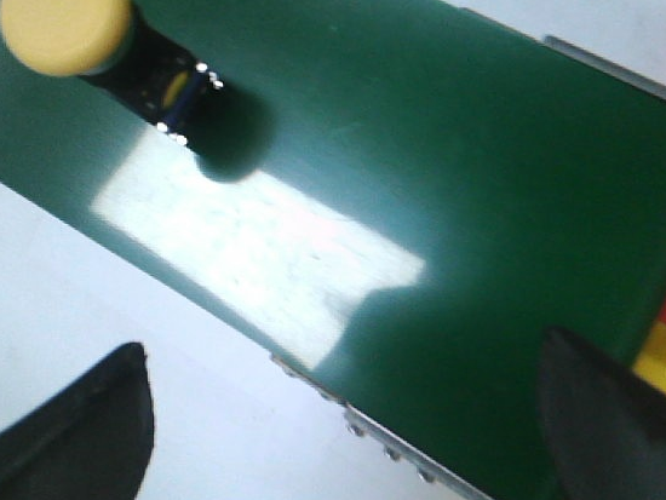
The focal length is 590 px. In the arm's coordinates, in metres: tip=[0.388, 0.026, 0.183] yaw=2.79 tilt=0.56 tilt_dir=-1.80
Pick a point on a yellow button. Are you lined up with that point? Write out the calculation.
Yellow button: at (65, 3)
Going straight down, the gripper lands at: (372, 361)
Error right in the image: about -0.068 m
Error up in the image: about 0.090 m
Image right, in the arm's axes = (cos(yaw), sin(yaw)) = (cos(2.79), sin(2.79)) = (-0.939, 0.344)
Image up, in the arm's axes = (-sin(yaw), cos(yaw)) = (-0.344, -0.939)
Move = error right * image right + error up * image up = -0.068 * (-0.939, 0.344) + 0.090 * (-0.344, -0.939) = (0.033, -0.108) m
New position = tip + move = (0.388, 0.026) + (0.033, -0.108) = (0.421, -0.082) m
Length of the move = sqrt(0.033^2 + (-0.108)^2) = 0.113 m
Lined up (within 0.02 m)? 0.113 >= 0.02, so no
